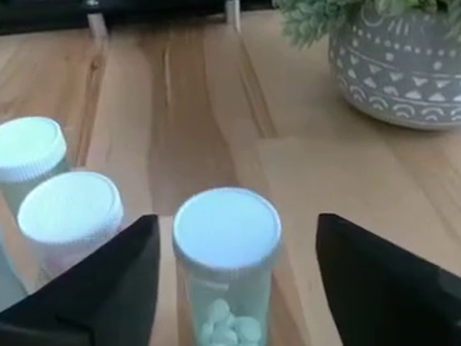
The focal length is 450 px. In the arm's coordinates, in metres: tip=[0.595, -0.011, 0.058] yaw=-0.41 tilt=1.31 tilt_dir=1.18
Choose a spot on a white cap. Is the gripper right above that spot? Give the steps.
White cap: pixel (22, 147)
Going straight down, the gripper lands at: (247, 230)
Gap right in the image ≈ -0.067 m
Gap up in the image ≈ 0.036 m
Image right, in the arm's axes = (cos(yaw), sin(yaw)) = (cos(-0.41), sin(-0.41)) = (0.917, -0.399)
Image up, in the arm's axes = (-sin(yaw), cos(yaw)) = (0.399, 0.917)
Move = gap right · image right + gap up · image up = -0.067 · (0.917, -0.399) + 0.036 · (0.399, 0.917) = (-0.047, 0.060) m
Target = tip + move = (0.595, -0.011) + (-0.047, 0.060) = (0.548, 0.049) m
Length of the move = √((-0.047)² + 0.060²) = 0.076 m
Lined up (within 0.02 m)? 0.076 ≥ 0.02, so no
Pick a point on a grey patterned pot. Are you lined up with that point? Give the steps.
Grey patterned pot: pixel (428, 84)
Going straight down, the gripper lands at: (247, 230)
Gap right in the image ≈ 0.088 m
Gap up in the image ≈ 0.099 m
Image right, in the arm's axes = (cos(yaw), sin(yaw)) = (cos(-0.41), sin(-0.41)) = (0.917, -0.399)
Image up, in the arm's axes = (-sin(yaw), cos(yaw)) = (0.399, 0.917)
Move = gap right · image right + gap up · image up = 0.088 · (0.917, -0.399) + 0.099 · (0.399, 0.917) = (0.120, 0.056) m
Target = tip + move = (0.595, -0.011) + (0.120, 0.056) = (0.715, 0.045) m
Length of the move = √(0.120² + 0.056²) = 0.132 m
Lined up (within 0.02 m)? 0.132 ≥ 0.02, so no
